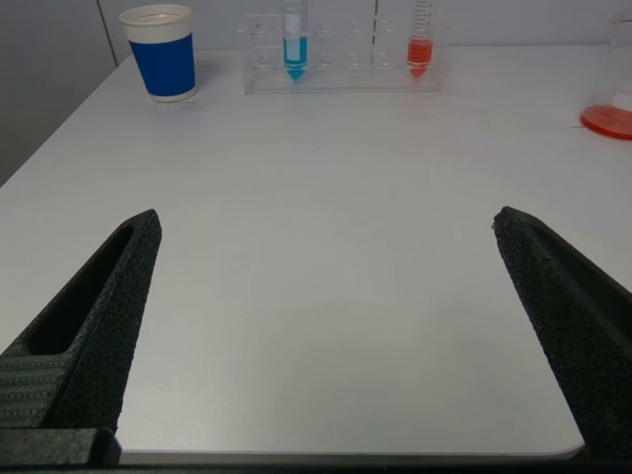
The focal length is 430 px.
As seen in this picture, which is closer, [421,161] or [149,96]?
[421,161]

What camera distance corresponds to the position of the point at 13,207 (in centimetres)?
35.5

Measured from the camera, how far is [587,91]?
52.5 cm

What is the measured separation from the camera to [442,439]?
0.213 m

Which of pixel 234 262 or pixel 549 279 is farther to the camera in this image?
pixel 234 262

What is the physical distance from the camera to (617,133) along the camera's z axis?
435mm

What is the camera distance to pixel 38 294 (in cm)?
28.4

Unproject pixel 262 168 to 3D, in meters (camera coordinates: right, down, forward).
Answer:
(-0.050, -0.064, 0.394)

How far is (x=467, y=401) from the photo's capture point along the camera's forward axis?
0.228 m

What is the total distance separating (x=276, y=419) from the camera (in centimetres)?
22.0

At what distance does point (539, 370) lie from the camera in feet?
0.793

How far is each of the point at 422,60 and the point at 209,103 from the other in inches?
10.18

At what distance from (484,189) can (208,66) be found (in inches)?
16.69

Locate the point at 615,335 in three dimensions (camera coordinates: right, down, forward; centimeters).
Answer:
(5.4, 1.8, 7.8)

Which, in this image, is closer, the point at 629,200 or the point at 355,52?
the point at 629,200

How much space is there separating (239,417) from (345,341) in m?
0.074

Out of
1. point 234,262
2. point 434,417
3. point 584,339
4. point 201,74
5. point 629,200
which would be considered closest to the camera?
point 584,339

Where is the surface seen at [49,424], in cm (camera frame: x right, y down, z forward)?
(-4.1, 2.9, 6.3)

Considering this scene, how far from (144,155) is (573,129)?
443 mm

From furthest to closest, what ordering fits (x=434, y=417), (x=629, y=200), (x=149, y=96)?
(x=149, y=96) > (x=629, y=200) > (x=434, y=417)

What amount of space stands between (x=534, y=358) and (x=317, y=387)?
12.6 centimetres

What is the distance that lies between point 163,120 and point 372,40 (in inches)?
13.14

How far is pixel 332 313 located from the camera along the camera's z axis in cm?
27.0
